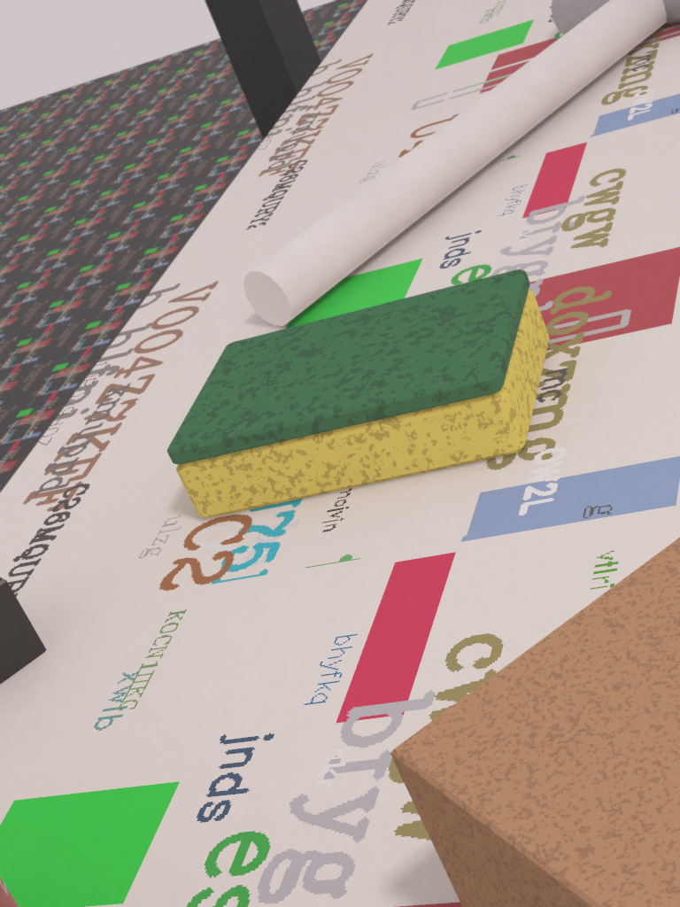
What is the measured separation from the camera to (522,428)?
0.471 m

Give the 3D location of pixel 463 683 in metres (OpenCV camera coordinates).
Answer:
(0.030, 0.056, 0.386)

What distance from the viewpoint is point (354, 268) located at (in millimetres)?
638

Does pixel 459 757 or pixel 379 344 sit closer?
pixel 459 757

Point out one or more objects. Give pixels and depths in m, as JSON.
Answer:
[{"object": "sponge", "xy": [366, 397], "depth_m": 0.477}]

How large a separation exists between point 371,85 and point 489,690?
2.044 feet

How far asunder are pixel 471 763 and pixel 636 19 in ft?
1.746

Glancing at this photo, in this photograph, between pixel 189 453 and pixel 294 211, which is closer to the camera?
pixel 189 453

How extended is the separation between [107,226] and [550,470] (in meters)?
3.484

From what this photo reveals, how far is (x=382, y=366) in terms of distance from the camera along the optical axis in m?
0.491

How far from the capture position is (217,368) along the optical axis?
0.539 m

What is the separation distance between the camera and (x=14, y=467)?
278.5 cm

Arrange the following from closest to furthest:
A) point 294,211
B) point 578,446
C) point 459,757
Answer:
point 459,757
point 578,446
point 294,211

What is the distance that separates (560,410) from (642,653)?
194 mm

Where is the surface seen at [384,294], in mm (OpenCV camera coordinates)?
(17, -61, 614)

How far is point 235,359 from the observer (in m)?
0.540

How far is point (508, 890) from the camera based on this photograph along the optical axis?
0.284 metres

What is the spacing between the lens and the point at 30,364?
3.206 m
